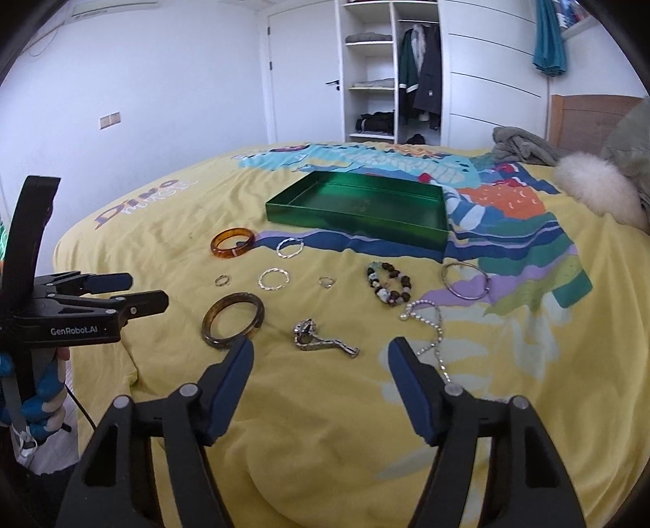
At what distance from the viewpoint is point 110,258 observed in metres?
0.365

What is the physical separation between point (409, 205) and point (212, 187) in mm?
531

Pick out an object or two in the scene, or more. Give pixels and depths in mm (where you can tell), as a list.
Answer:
- glinting metal watch (319, 342): 226 mm
- shallow rectangular green tray (357, 210)

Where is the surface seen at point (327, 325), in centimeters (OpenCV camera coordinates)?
(0.6, 5.2, 24.2)

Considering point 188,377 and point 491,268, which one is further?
point 491,268

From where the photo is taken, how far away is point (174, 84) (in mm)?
1304

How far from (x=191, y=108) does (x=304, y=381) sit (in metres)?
2.289

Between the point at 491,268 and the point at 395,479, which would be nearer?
the point at 395,479

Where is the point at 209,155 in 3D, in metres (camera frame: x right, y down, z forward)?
(-1.027, -1.077, 1.925)

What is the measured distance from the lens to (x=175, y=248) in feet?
1.267

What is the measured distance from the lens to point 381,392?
0.585ft

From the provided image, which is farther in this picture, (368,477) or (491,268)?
(491,268)

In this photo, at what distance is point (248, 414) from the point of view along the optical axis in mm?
173

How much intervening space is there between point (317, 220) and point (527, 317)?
0.326 metres

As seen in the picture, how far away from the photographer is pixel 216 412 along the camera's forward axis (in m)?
0.066

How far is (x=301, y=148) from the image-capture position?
1027mm

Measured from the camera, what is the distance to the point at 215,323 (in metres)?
0.255

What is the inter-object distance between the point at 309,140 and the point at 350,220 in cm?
237.9
